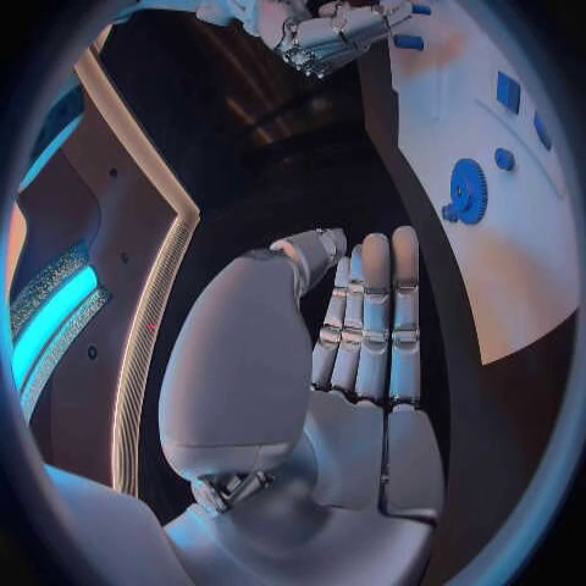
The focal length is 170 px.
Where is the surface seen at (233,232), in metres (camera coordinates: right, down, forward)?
(-0.424, -0.340, 1.086)

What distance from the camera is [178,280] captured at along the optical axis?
4.209 feet

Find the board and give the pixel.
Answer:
(525, 281)

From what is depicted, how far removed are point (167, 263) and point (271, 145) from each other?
124.0cm

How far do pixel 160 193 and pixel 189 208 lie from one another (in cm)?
35.0

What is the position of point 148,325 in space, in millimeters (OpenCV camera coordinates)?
(-1274, 227, 1098)

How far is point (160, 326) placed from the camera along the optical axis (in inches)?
47.32

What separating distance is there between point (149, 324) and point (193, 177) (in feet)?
3.976

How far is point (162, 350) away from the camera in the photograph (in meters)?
1.071

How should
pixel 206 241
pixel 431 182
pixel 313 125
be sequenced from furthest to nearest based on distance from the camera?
pixel 206 241 > pixel 313 125 > pixel 431 182

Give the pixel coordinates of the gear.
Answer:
(466, 188)

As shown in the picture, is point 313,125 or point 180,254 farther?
point 180,254

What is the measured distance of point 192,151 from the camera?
3.734 ft

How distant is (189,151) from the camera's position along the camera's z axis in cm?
114.4

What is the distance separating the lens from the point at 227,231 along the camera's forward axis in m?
1.135

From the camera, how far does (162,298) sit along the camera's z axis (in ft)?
4.014

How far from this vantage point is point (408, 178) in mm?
284

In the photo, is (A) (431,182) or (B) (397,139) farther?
(B) (397,139)

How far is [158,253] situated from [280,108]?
143.2cm
